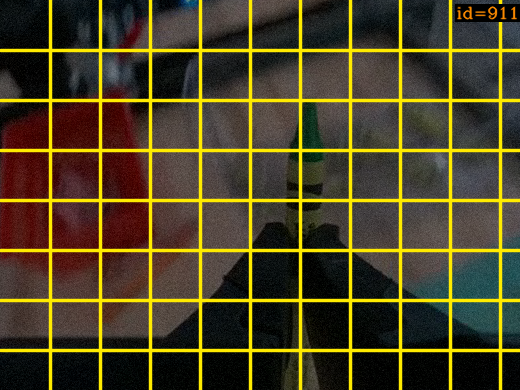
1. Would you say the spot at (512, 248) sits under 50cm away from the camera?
yes
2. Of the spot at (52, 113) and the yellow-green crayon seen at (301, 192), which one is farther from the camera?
the spot at (52, 113)
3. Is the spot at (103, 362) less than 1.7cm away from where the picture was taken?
no
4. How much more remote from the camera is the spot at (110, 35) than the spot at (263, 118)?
~7.8cm
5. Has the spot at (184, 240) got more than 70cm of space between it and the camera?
no
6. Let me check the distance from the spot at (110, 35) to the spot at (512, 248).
~46.9cm
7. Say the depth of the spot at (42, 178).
~40.2cm
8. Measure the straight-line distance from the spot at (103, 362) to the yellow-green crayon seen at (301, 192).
~7.1cm
